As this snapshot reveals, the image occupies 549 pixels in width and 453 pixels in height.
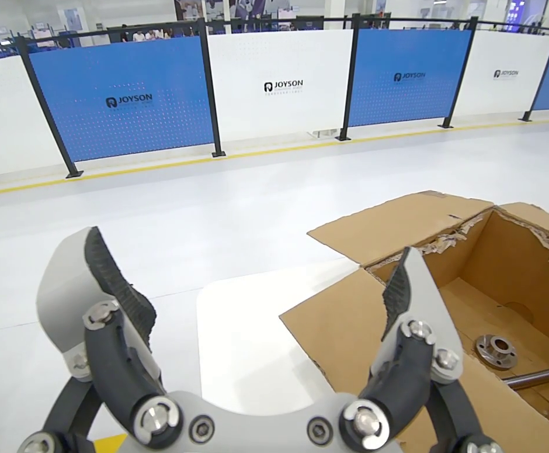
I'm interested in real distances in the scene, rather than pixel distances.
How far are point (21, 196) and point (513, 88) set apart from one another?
18.604 feet

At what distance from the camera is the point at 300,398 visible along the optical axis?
868mm

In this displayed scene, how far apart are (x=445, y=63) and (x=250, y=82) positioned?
222.7cm

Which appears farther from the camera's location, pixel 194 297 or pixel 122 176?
pixel 122 176

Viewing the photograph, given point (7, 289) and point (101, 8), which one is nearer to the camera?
point (7, 289)

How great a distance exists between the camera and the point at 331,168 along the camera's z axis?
2.619 metres

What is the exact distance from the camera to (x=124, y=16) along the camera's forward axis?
264.81 inches

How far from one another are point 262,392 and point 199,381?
0.246m

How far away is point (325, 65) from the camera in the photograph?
271.5 cm

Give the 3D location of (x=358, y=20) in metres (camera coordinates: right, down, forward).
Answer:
(0.776, -1.908, 2.608)

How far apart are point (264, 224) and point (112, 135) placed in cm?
177.7

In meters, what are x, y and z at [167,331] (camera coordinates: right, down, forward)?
(-0.458, 0.450, 1.150)

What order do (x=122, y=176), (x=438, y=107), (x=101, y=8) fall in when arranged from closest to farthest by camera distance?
(x=122, y=176) → (x=438, y=107) → (x=101, y=8)

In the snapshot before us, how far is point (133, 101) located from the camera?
2409 mm

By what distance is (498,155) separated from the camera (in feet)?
9.554

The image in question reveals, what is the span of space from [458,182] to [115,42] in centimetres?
306.5

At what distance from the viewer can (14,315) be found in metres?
1.186

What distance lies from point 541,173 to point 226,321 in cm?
318.0

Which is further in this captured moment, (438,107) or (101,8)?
(101,8)

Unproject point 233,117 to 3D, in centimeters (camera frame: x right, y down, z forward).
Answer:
(-39.4, -105.4, 271.7)

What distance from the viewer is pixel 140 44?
87.23 inches

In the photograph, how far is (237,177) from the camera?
8.053ft

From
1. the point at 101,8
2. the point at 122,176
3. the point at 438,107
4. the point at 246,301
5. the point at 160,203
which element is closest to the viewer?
the point at 246,301
